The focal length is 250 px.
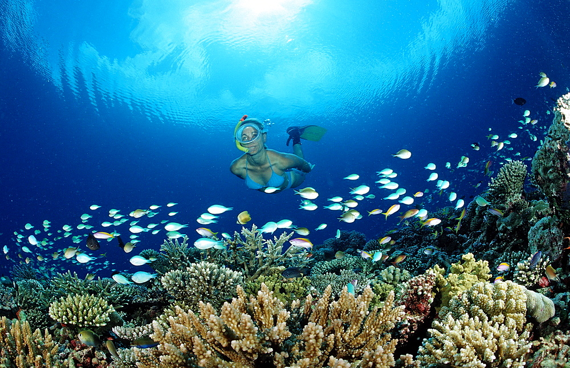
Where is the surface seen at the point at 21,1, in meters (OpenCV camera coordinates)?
(-17.45, -12.09, 16.41)

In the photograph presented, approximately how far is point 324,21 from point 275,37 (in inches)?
183

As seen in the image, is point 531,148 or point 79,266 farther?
point 79,266

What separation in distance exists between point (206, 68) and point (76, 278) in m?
24.4

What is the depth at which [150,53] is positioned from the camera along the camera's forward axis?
2212 cm

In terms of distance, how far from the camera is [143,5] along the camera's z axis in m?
18.3

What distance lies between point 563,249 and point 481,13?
975 inches

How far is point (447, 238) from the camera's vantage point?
8.41 metres

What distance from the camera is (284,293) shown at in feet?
16.3

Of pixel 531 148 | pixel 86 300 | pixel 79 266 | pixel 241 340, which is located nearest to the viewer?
pixel 241 340

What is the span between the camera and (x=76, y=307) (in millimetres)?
3777

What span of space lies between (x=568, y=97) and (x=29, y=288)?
39.3 feet

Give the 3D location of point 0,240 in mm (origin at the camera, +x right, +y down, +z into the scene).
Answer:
(-44829, 8930, 39031)

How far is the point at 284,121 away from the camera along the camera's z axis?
116 ft

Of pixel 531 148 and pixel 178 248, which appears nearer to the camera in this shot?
pixel 178 248

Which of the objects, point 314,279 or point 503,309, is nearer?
point 503,309

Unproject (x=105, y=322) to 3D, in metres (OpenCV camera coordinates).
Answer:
(-2.73, 2.10, 3.77)

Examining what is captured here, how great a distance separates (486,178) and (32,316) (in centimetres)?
5384

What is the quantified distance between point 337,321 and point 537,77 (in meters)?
33.6

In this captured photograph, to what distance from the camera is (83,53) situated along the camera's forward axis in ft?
69.0

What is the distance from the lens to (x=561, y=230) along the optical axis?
4.22m

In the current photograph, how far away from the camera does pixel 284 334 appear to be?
206 cm

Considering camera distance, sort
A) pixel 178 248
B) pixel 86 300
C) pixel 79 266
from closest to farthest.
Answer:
1. pixel 86 300
2. pixel 178 248
3. pixel 79 266
